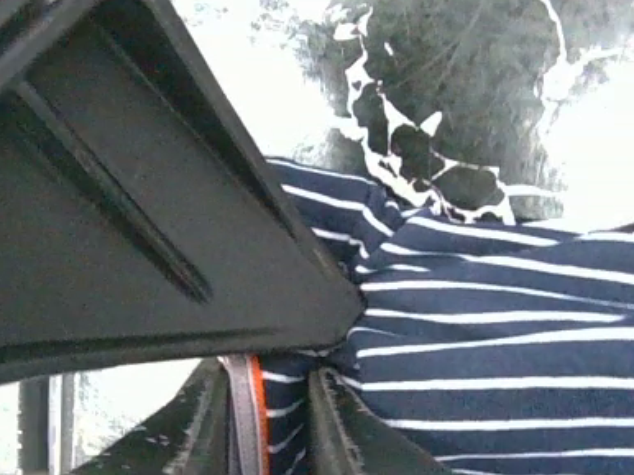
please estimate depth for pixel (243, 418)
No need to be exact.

124 millimetres

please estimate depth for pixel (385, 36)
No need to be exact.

137 millimetres

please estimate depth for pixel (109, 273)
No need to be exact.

101 millimetres

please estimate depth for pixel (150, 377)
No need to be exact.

207 millimetres

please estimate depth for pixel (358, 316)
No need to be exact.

131 millimetres

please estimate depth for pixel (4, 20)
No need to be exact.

79 millimetres

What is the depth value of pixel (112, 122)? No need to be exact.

98 millimetres

